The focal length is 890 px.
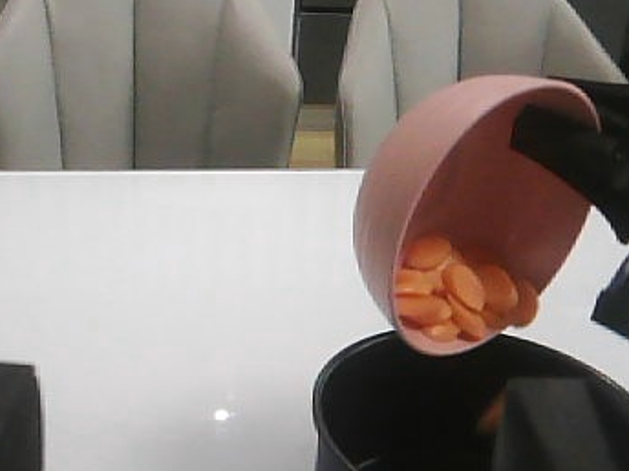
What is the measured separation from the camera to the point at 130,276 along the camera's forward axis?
744mm

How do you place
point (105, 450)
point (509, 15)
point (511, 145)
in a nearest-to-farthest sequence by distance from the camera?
point (511, 145)
point (105, 450)
point (509, 15)

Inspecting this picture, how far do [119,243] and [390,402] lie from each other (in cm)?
35.6

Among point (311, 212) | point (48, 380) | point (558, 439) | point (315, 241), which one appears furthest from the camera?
point (311, 212)

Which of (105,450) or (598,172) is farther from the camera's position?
(105,450)

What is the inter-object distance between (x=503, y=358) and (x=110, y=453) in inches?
9.33

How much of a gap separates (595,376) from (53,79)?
3.489 feet

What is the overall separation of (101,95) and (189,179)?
1.672ft

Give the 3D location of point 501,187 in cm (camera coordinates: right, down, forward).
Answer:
(9.2, -2.4, 44.5)

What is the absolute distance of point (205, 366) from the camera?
628 millimetres

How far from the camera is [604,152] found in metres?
0.393

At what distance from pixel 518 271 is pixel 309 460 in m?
0.181

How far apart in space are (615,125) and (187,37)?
1075 mm

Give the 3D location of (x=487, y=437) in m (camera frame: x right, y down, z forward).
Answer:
(0.102, 0.120, 0.540)

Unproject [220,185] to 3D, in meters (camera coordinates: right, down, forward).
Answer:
(-0.100, -0.054, 0.949)

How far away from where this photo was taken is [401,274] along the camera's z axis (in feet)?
1.380

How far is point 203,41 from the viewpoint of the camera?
4.580ft

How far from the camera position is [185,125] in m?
1.422

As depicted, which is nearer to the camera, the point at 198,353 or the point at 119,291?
the point at 198,353

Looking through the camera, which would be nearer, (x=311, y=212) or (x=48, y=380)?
(x=48, y=380)

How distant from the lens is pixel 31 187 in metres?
0.901

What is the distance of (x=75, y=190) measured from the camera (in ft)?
2.954

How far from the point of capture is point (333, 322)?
699mm
